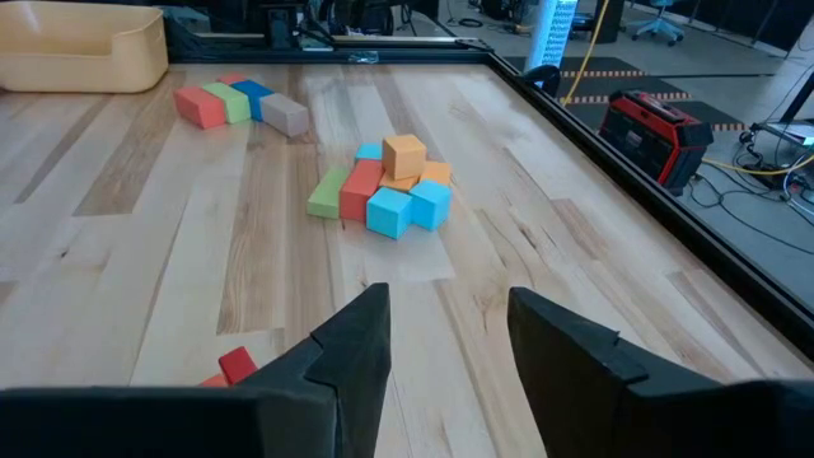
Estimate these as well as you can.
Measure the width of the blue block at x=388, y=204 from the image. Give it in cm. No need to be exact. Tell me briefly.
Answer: 4cm
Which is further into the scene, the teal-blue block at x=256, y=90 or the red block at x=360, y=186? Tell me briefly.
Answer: The teal-blue block, I'd say.
